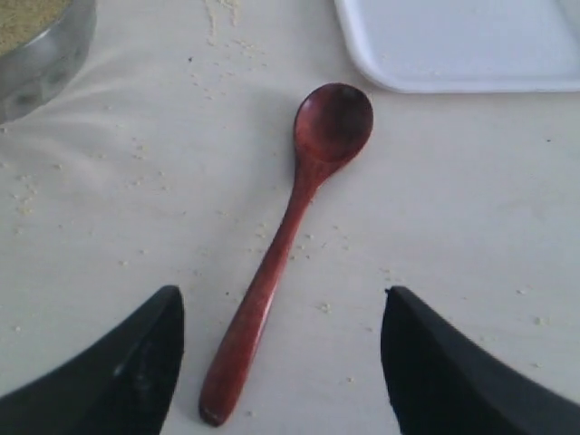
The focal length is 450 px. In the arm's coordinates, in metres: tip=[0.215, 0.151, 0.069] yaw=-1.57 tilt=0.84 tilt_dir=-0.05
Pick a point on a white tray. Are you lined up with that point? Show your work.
White tray: pixel (411, 45)
Going straight down, the gripper lands at: (268, 363)
Error right in the picture ≈ 0.091 m
Error up in the picture ≈ 0.209 m
Picture right, in the arm's axes = (cos(yaw), sin(yaw)) = (cos(-1.57), sin(-1.57)) = (0.001, -1.000)
Picture up, in the arm's axes = (-sin(yaw), cos(yaw)) = (1.000, 0.001)
Move = error right × picture right + error up × picture up = 0.091 × (0.001, -1.000) + 0.209 × (1.000, 0.001) = (0.209, -0.091) m
Target = tip + move = (0.215, 0.151) + (0.209, -0.091) = (0.424, 0.060) m
Distance to move = √(0.209² + (-0.091)²) = 0.228 m
Lined up (within 0.02 m)? 0.228 ≥ 0.02, so no
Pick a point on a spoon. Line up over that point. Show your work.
Spoon: pixel (333, 122)
Going straight down, the gripper lands at: (268, 363)
Error right in the picture ≈ 0.031 m
Error up in the picture ≈ 0.127 m
Picture right, in the arm's axes = (cos(yaw), sin(yaw)) = (cos(-1.57), sin(-1.57)) = (0.001, -1.000)
Picture up, in the arm's axes = (-sin(yaw), cos(yaw)) = (1.000, 0.001)
Move = error right × picture right + error up × picture up = 0.031 × (0.001, -1.000) + 0.127 × (1.000, 0.001) = (0.127, -0.031) m
Target = tip + move = (0.215, 0.151) + (0.127, -0.031) = (0.342, 0.120) m
Distance to move = √(0.127² + (-0.031)²) = 0.131 m
Lined up already (within 0.02 m)? 0.131 ≥ 0.02, so no
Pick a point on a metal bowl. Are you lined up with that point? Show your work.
Metal bowl: pixel (37, 70)
Going straight down, the gripper lands at: (268, 363)
Error right in the picture ≈ -0.102 m
Error up in the picture ≈ 0.103 m
Picture right, in the arm's axes = (cos(yaw), sin(yaw)) = (cos(-1.57), sin(-1.57)) = (0.001, -1.000)
Picture up, in the arm's axes = (-sin(yaw), cos(yaw)) = (1.000, 0.001)
Move = error right × picture right + error up × picture up = -0.102 × (0.001, -1.000) + 0.103 × (1.000, 0.001) = (0.103, 0.102) m
Target = tip + move = (0.215, 0.151) + (0.103, 0.102) = (0.318, 0.253) m
Distance to move = √(0.103² + 0.102²) = 0.145 m
Lined up (within 0.02 m)? 0.145 ≥ 0.02, so no
